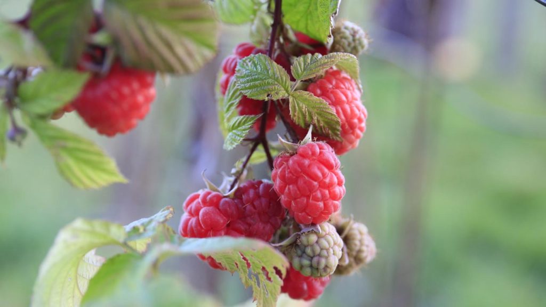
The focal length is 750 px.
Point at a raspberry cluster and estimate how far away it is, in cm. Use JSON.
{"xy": [294, 180], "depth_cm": 21.3}
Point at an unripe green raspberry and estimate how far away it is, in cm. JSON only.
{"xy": [316, 251], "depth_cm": 21.5}
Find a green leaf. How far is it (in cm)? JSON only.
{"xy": [76, 156], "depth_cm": 19.3}
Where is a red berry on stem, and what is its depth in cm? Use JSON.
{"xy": [115, 100], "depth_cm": 19.9}
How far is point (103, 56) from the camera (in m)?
0.187
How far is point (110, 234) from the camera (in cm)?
20.0
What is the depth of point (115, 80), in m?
0.197
